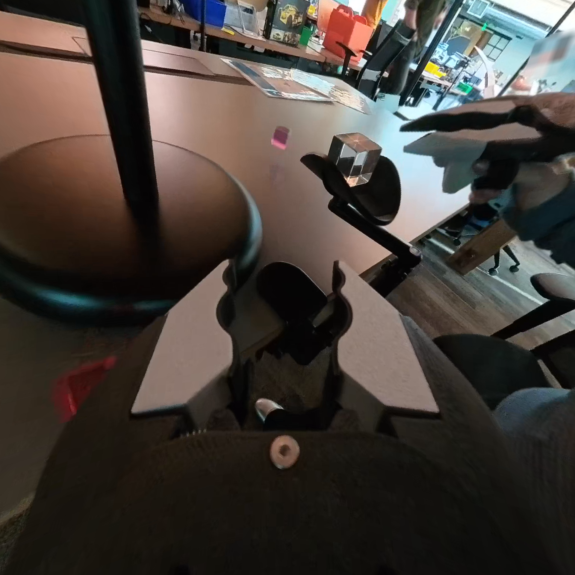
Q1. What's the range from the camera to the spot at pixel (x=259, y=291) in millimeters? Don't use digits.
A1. Two hundred forty-three millimetres

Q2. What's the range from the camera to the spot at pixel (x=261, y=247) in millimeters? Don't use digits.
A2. Two hundred eighty-five millimetres

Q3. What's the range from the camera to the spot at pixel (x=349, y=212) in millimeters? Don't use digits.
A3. Two hundred seventy-one millimetres

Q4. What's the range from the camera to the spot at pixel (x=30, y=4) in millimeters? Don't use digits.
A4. Eight hundred sixty-two millimetres

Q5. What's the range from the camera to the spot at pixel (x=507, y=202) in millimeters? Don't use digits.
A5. Two hundred ninety-three millimetres

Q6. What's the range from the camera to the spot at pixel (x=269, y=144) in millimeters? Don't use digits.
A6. Four hundred fifty-two millimetres

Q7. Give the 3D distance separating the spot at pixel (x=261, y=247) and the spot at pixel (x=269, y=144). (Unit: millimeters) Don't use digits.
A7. Two hundred seventy-eight millimetres

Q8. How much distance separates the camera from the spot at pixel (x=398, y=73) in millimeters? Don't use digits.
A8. Two thousand six hundred ninety-five millimetres

